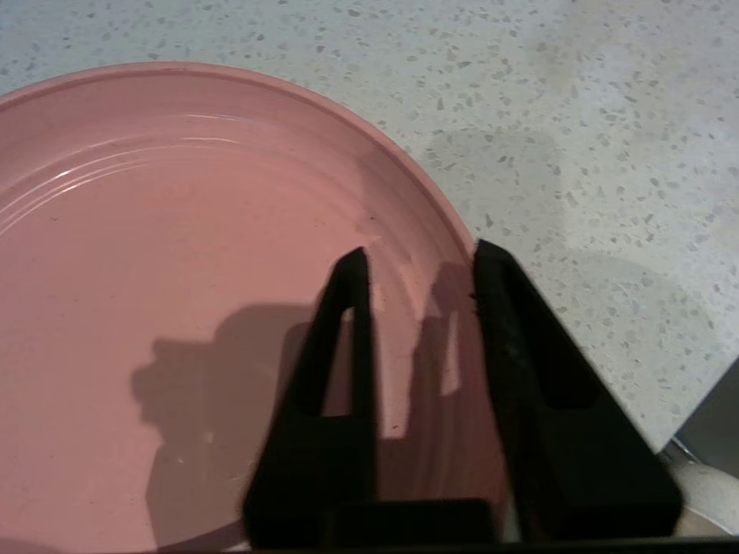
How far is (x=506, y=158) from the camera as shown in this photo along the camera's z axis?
0.172 meters

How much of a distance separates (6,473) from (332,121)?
140mm

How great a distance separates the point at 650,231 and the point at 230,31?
16.7 centimetres

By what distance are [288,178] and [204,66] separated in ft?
0.138

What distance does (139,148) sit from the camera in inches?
6.60

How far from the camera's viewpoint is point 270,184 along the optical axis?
0.164m

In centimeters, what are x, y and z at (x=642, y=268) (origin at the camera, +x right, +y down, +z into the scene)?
(8.9, -0.3, 15.9)

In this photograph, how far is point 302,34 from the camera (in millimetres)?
188

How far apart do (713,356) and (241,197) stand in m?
0.157

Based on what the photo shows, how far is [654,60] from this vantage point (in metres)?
0.179

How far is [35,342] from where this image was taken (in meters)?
0.154

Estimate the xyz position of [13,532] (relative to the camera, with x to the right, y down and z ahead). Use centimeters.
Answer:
(-9.9, 7.1, 14.1)

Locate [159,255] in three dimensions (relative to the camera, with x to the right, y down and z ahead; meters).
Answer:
(-0.066, -0.007, 0.160)

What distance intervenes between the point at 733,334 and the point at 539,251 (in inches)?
2.56

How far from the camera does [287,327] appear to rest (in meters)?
0.154

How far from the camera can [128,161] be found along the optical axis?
0.167 meters

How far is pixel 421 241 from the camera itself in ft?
0.494

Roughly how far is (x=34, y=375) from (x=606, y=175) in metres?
0.193
